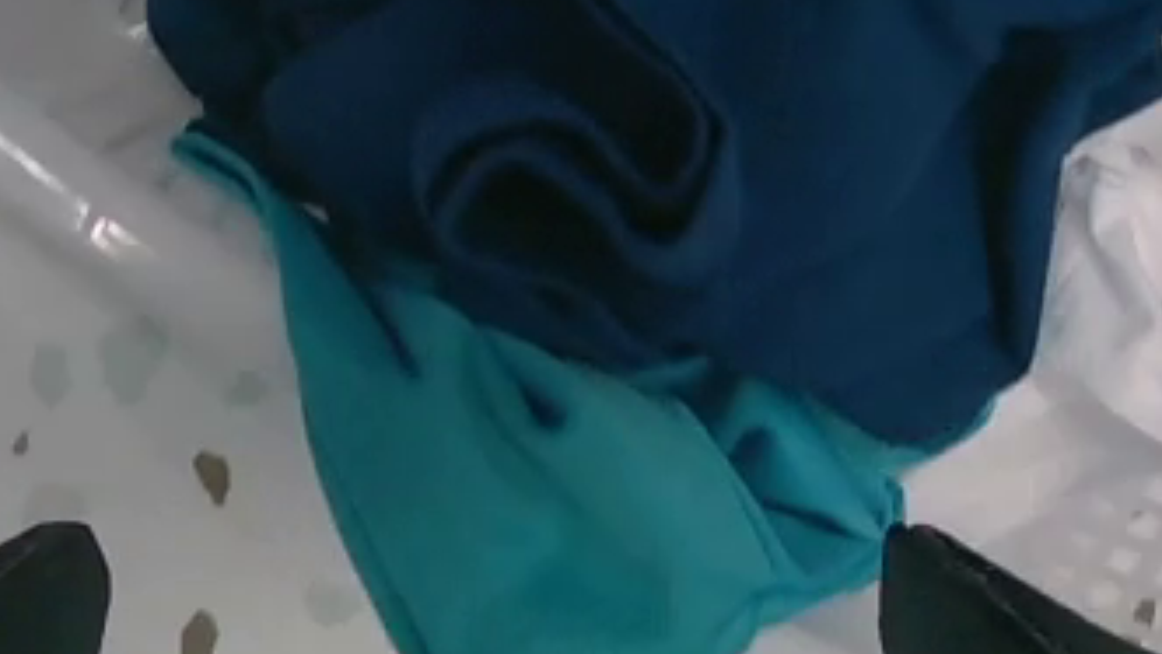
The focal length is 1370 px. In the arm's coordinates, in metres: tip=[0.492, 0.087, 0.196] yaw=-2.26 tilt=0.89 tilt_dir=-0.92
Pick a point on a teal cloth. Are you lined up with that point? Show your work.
Teal cloth: at (565, 533)
Where the gripper would land if it went straight down: (388, 493)
Error right in the picture ≈ 0.027 m
Error up in the picture ≈ -0.006 m
Picture right, in the arm's axes = (cos(yaw), sin(yaw)) = (cos(-2.26), sin(-2.26)) = (-0.636, -0.772)
Picture up, in the arm's axes = (-sin(yaw), cos(yaw)) = (0.772, -0.636)
Move = error right × picture right + error up × picture up = 0.027 × (-0.636, -0.772) + (-0.006) × (0.772, -0.636) = (-0.022, -0.017) m
Target = tip + move = (0.492, 0.087) + (-0.022, -0.017) = (0.470, 0.070) m
Length of the move = √((-0.022)² + (-0.017)²) = 0.028 m
Lined up (within 0.02 m)? 0.028 ≥ 0.02, so no
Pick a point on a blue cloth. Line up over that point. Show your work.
Blue cloth: at (705, 8)
Where the gripper would land if it went straight down: (388, 493)
Error right in the picture ≈ 0.041 m
Error up in the picture ≈ 0.071 m
Picture right, in the arm's axes = (cos(yaw), sin(yaw)) = (cos(-2.26), sin(-2.26)) = (-0.636, -0.772)
Picture up, in the arm's axes = (-sin(yaw), cos(yaw)) = (0.772, -0.636)
Move = error right × picture right + error up × picture up = 0.041 × (-0.636, -0.772) + 0.071 × (0.772, -0.636) = (0.029, -0.077) m
Target = tip + move = (0.492, 0.087) + (0.029, -0.077) = (0.521, 0.010) m
Length of the move = √(0.029² + (-0.077)²) = 0.082 m
Lined up before moving (within 0.02 m)? 0.082 ≥ 0.02, so no
